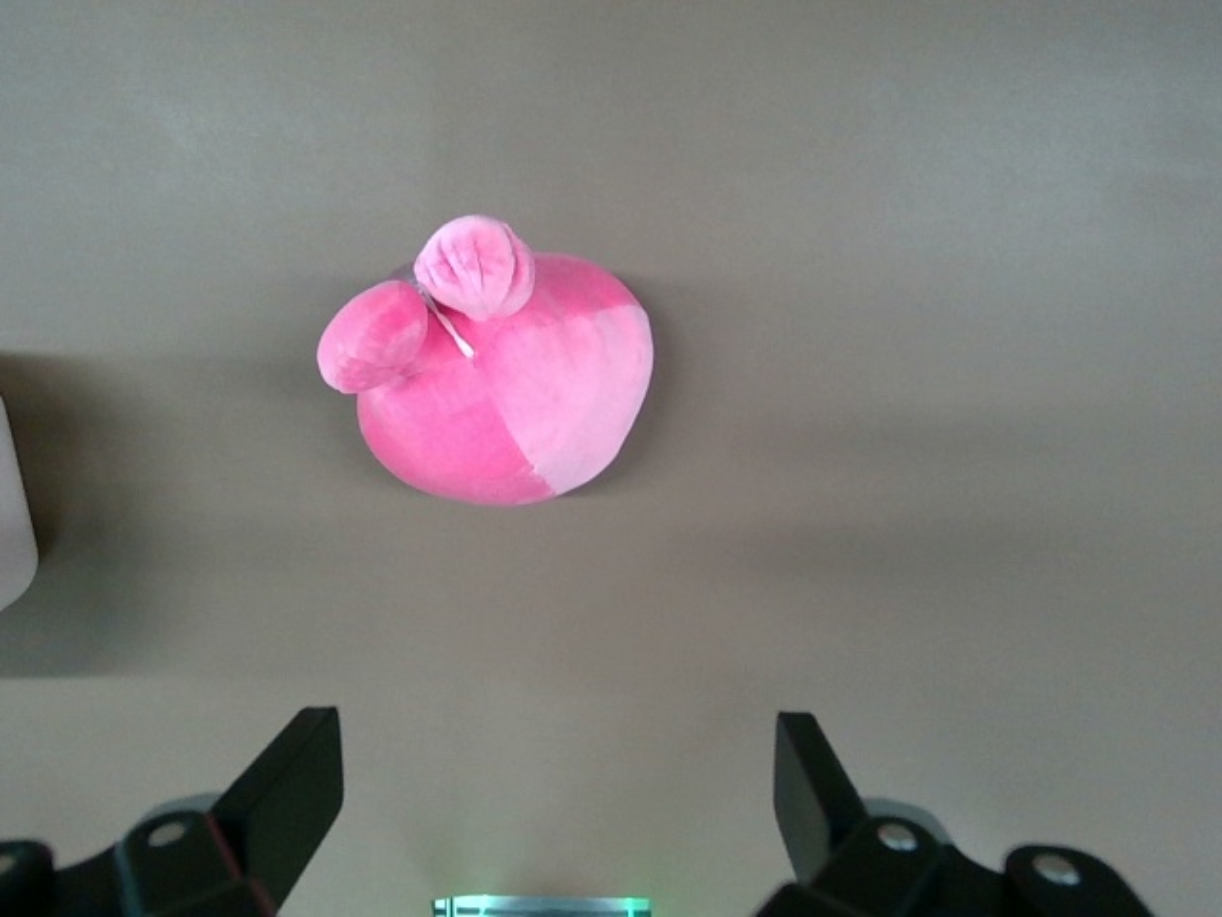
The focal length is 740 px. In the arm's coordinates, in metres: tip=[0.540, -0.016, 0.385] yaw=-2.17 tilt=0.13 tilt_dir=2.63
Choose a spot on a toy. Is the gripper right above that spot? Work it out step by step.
Toy: pixel (493, 363)
Spot straight below the gripper: (586, 448)
Offset right in the picture ≈ -0.045 m
Offset up in the picture ≈ 0.055 m
Picture right, in the arm's axes = (cos(yaw), sin(yaw)) = (cos(-2.17), sin(-2.17)) = (-0.564, -0.826)
Picture up, in the arm's axes = (-sin(yaw), cos(yaw)) = (0.826, -0.564)
Move = offset right × picture right + offset up × picture up = -0.045 × (-0.564, -0.826) + 0.055 × (0.826, -0.564) = (0.071, 0.006) m
New position = tip + move = (0.540, -0.016) + (0.071, 0.006) = (0.611, -0.010) m
Length of the move = √(0.071² + 0.006²) = 0.071 m
Lined up (within 0.02 m)? 0.071 ≥ 0.02, so no
